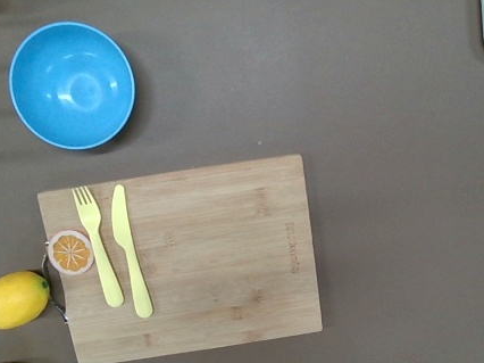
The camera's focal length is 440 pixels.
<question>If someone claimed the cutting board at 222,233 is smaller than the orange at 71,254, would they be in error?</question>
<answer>Yes</answer>
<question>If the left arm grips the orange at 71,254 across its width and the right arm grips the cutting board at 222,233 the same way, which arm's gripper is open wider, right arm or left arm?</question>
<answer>Right arm</answer>
